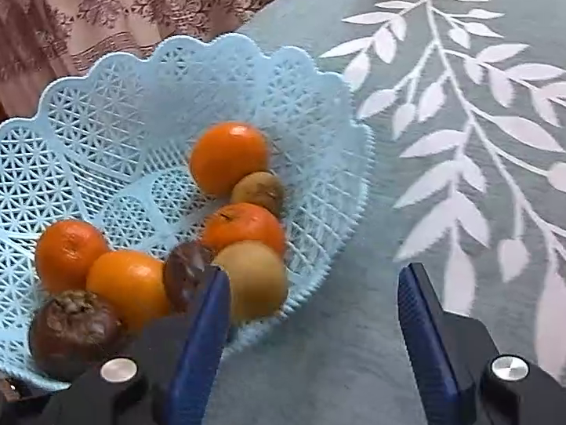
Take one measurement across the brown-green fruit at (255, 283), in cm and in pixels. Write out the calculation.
Physical size ≈ 2.9 cm
Endpoints: (242, 242), (266, 316)
Size in pixels = √((266 − 242)² + (316 − 242)²) = 78 px
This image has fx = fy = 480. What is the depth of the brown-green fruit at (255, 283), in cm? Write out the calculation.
Depth = focal length × physical size / size in pixels = 480 × 2.9 / 78 = 17.8 cm
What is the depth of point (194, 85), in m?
0.287
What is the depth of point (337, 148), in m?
0.224
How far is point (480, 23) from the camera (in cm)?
32.9
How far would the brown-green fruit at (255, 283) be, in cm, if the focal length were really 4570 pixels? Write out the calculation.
Depth = focal length × physical size / size in pixels = 4570 × 2.9 / 78 = 169.9 cm
